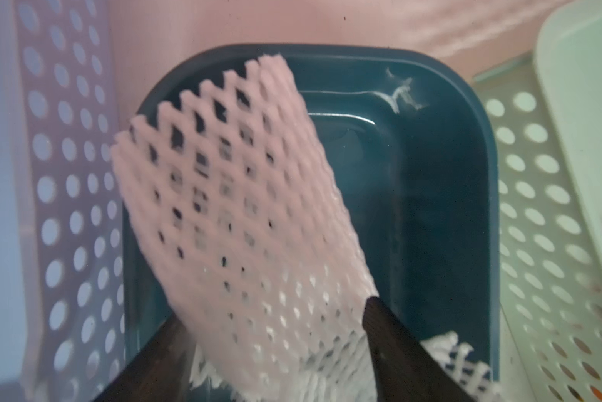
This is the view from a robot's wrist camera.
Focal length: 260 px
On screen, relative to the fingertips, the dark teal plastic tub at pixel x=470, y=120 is higher.
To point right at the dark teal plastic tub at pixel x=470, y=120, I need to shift 3.5 inches to the right and 2.0 inches up.
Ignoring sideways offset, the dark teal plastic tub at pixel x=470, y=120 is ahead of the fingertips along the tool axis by 2.2 inches.
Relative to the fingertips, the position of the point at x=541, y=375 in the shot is lower.
